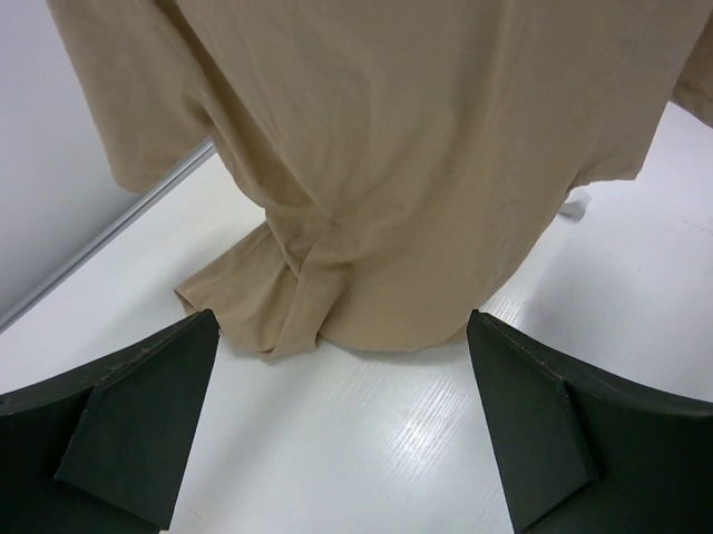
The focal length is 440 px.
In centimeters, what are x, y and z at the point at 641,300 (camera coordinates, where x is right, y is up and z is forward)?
(31.5, -3.8, 48.7)

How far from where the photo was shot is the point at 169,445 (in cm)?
11.4

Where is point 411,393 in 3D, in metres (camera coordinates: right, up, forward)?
(0.054, -0.133, 0.459)

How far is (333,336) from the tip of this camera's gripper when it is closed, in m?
0.339

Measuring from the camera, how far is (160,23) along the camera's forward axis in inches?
11.97

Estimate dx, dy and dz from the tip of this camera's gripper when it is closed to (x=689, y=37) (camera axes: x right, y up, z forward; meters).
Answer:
(0.176, 0.137, 0.074)

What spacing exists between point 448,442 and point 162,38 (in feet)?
1.398

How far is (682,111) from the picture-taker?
62.8 centimetres

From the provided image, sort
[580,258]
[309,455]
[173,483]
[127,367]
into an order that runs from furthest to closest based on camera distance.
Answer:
[580,258]
[309,455]
[173,483]
[127,367]

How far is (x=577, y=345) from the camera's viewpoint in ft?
1.533

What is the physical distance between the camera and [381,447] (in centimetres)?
43.4

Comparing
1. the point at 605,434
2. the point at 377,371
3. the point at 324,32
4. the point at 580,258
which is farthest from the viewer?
the point at 580,258

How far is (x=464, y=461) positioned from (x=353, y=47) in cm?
37.5

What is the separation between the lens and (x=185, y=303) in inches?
21.37

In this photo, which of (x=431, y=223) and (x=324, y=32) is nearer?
(x=324, y=32)

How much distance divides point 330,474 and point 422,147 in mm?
319

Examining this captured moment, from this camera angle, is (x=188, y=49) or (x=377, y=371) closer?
(x=188, y=49)

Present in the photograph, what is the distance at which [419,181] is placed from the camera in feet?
1.192

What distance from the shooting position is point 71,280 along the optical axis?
575mm

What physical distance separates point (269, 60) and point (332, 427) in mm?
345

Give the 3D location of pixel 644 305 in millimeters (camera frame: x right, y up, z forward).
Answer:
(317, -42, 483)

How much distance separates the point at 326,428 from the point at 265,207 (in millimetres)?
249

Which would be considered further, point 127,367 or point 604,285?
point 604,285

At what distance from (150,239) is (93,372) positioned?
1.837ft

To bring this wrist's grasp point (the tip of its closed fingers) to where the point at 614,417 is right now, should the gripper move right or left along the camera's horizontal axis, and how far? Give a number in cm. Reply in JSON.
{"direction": "right", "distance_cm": 4.5}

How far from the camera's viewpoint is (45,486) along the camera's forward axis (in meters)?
0.070

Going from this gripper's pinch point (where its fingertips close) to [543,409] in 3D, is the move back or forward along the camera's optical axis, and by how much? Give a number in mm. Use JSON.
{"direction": "back", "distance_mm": 58}
